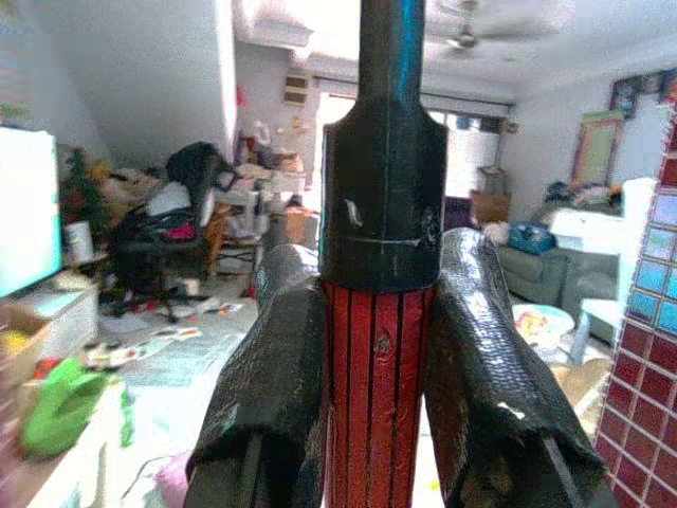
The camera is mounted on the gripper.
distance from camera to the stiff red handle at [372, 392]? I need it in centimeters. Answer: roughly 8.3 centimeters
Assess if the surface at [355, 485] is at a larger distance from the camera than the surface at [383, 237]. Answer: yes
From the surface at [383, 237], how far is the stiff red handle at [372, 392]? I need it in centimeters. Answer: roughly 3.1 centimeters
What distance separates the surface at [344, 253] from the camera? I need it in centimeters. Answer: roughly 7.5 centimeters
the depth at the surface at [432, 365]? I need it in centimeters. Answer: roughly 7.9 centimeters
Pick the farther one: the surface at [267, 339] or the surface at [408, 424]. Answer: the surface at [408, 424]
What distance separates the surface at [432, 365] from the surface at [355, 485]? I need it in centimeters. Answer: roughly 3.8 centimeters
